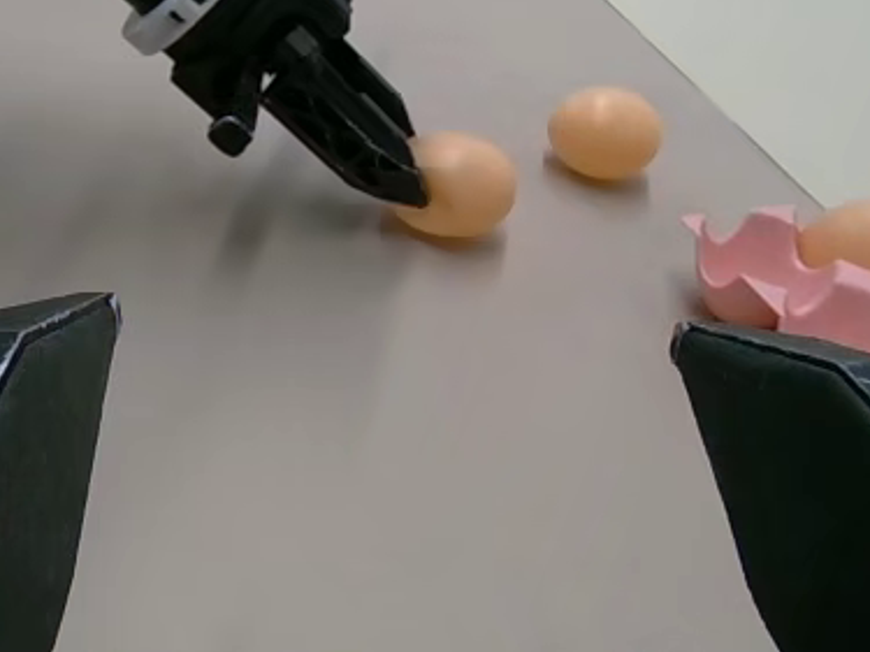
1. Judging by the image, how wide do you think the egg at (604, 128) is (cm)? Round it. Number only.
5
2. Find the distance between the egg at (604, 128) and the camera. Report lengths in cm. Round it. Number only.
39
